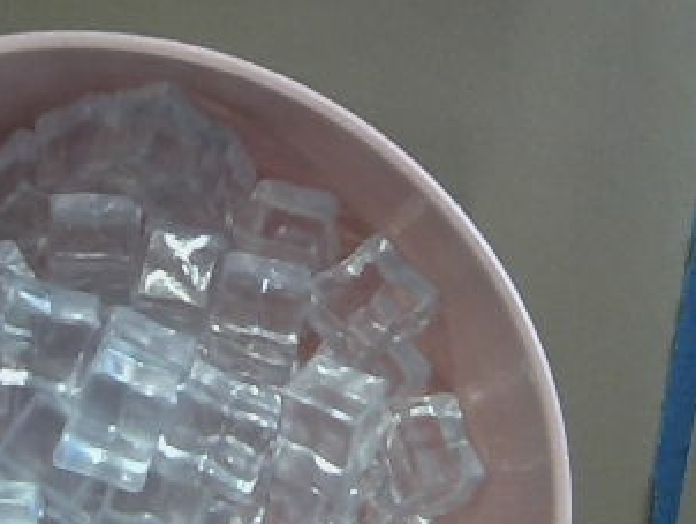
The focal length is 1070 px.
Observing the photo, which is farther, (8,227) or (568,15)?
(568,15)

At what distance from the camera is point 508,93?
315mm

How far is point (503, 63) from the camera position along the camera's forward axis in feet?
1.027

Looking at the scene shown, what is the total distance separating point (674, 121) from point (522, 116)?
0.148 feet

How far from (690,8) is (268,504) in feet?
0.613

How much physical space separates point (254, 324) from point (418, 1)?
11.2 centimetres

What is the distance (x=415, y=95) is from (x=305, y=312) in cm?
8.5

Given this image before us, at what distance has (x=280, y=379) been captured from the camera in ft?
0.853

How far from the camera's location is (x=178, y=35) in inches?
11.84

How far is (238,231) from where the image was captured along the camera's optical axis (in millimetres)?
259

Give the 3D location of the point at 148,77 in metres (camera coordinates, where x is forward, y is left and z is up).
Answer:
(0.225, 0.043, 0.040)

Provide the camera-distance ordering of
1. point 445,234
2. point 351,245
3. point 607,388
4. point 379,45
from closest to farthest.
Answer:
point 445,234, point 351,245, point 379,45, point 607,388

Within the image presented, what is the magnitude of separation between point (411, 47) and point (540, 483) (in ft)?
0.439

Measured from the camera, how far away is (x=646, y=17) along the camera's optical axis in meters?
0.317

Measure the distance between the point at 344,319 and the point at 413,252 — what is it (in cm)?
2.4

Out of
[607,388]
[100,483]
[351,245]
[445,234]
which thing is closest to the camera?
[445,234]

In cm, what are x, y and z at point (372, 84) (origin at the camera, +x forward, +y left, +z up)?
(30.9, -0.7, 5.2)

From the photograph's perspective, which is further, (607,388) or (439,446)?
(607,388)

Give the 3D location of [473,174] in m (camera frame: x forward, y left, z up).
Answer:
(0.317, -0.037, 0.026)

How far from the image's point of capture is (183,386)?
245 mm

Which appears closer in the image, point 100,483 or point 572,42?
point 100,483

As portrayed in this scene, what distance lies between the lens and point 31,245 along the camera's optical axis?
258 mm

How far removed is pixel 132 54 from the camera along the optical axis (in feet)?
0.674
